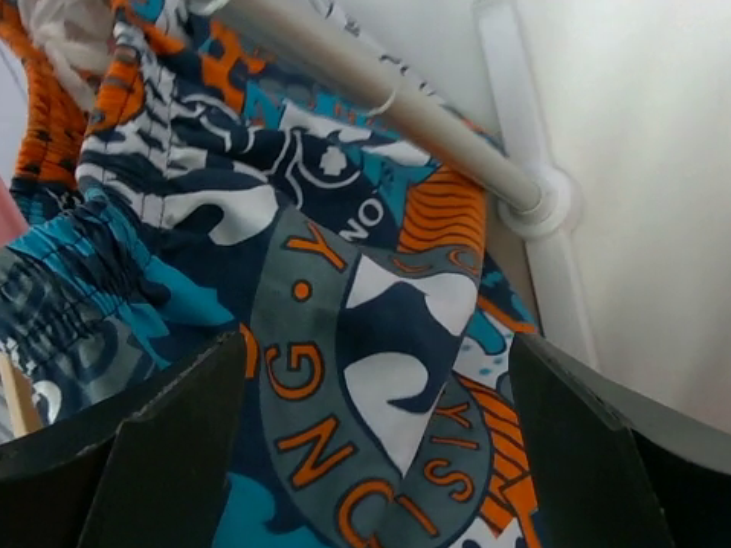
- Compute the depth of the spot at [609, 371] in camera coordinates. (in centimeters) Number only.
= 42.2
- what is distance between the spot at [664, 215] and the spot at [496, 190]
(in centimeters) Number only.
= 14.1
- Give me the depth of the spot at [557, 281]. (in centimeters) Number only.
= 43.1
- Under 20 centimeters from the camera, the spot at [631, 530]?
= Yep.
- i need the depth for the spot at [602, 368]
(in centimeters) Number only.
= 42.4
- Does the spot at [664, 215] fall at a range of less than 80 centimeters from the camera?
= Yep.
